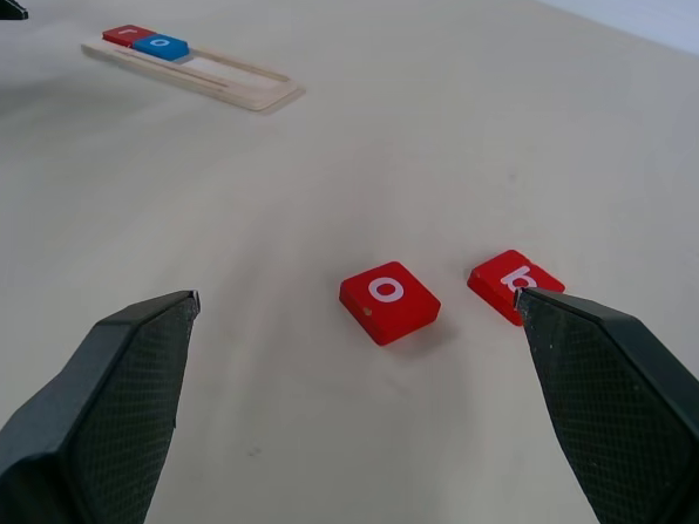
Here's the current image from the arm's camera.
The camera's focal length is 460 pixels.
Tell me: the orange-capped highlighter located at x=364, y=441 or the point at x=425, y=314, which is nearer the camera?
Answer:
I can't find the orange-capped highlighter in this picture.
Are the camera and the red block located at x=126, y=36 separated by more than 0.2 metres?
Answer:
yes
